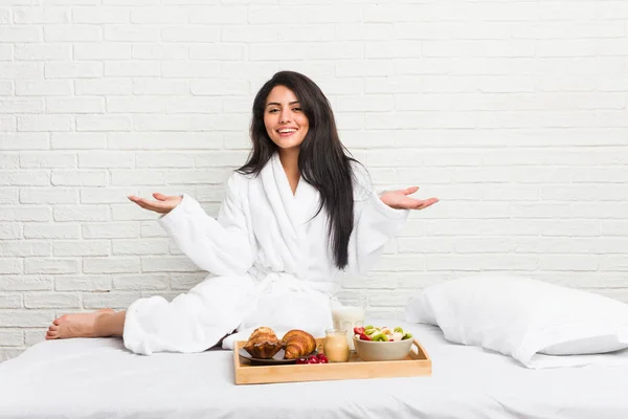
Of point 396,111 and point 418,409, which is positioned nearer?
point 418,409

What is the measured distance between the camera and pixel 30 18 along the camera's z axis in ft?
10.5

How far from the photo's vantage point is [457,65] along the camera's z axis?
3.23 metres

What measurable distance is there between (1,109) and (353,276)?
1.67 metres

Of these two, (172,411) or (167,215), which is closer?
(172,411)

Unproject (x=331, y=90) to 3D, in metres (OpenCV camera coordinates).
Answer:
(0.07, -0.51, 3.23)

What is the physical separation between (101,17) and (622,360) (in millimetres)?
2421

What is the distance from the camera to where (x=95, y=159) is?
10.6 ft

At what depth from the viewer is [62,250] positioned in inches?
128

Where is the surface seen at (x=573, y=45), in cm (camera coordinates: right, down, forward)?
(112, -71, 324)

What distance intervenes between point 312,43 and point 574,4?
1.14 meters

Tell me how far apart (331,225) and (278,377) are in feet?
2.91

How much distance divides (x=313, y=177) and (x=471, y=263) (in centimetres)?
95

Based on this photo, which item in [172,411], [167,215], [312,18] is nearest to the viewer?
[172,411]

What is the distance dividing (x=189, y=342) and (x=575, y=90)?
201 centimetres

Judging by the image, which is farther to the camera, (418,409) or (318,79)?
(318,79)

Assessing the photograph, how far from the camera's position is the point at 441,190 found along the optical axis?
3.27 meters

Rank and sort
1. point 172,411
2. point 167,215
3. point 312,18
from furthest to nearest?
point 312,18 → point 167,215 → point 172,411

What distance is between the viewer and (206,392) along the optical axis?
1.82 m

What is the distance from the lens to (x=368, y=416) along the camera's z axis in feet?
5.79

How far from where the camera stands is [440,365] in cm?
207

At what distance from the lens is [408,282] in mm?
3307

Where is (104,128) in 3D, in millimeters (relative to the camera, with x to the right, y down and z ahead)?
(-901, -348, 3221)
